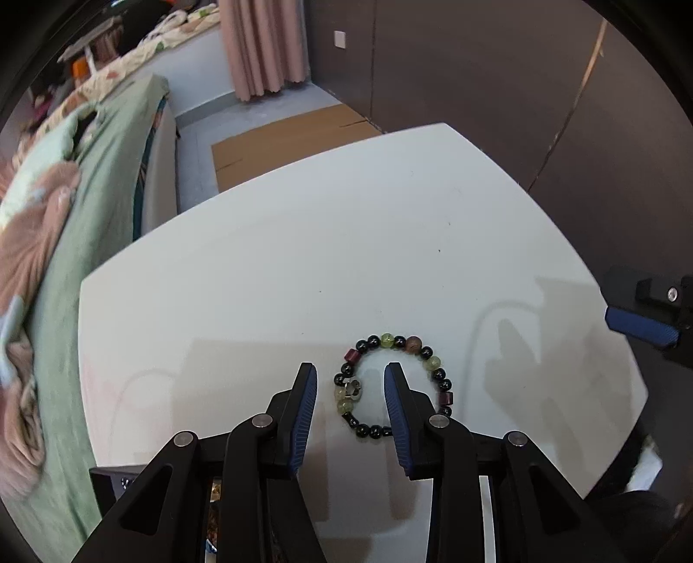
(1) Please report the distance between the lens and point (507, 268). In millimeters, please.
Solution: about 166 mm
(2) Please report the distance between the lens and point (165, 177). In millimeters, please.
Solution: about 609 mm
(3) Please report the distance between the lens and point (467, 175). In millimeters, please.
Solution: about 203 mm
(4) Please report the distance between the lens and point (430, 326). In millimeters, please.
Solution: about 152 mm
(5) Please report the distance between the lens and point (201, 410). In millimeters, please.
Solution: about 132 mm
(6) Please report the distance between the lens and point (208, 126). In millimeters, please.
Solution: about 1050 mm
